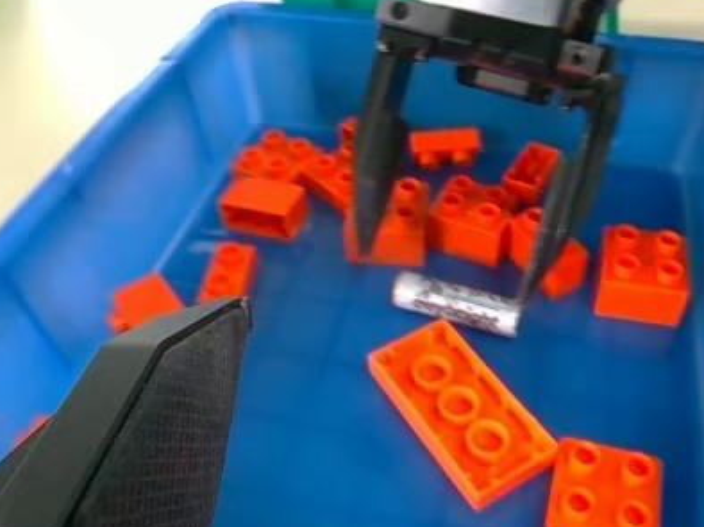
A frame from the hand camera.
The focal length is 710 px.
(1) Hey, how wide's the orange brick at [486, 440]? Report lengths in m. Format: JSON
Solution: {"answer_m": 0.029}
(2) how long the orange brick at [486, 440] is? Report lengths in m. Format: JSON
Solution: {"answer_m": 0.060}
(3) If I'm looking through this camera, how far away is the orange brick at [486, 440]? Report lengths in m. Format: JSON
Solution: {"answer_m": 0.214}
